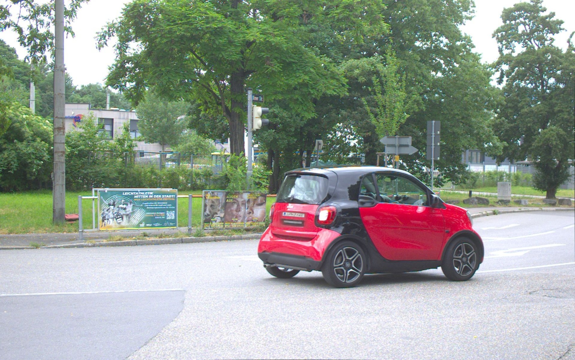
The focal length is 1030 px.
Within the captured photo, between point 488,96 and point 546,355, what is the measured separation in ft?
135

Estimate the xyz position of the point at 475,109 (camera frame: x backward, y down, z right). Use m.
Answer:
(-47.74, -3.08, 8.82)

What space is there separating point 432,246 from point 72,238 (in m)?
11.6

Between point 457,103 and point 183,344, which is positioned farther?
point 457,103

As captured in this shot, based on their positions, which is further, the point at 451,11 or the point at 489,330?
the point at 451,11

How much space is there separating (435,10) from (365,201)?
115ft

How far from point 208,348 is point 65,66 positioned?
57.3ft

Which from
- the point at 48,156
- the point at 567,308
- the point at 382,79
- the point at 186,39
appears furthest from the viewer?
the point at 382,79

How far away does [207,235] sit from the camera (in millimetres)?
23631

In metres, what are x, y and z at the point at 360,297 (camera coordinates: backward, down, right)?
(-11.91, 1.39, 0.87)

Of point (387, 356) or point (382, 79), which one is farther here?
point (382, 79)

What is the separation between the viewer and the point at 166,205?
23518mm

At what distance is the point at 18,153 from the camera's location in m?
42.3

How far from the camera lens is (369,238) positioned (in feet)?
41.8

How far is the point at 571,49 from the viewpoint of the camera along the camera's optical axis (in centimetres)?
6300

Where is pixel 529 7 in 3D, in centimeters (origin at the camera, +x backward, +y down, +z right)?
(-6252, -1019, 1484)

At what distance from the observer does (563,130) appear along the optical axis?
57948 mm

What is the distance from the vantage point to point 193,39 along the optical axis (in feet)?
93.8

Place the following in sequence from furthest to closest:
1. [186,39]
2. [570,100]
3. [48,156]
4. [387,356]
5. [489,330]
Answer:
1. [570,100]
2. [48,156]
3. [186,39]
4. [489,330]
5. [387,356]

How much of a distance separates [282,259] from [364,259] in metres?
1.02

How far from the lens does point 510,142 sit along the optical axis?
163ft

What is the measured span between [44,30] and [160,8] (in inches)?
135

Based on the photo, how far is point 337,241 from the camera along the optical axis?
12.6 metres
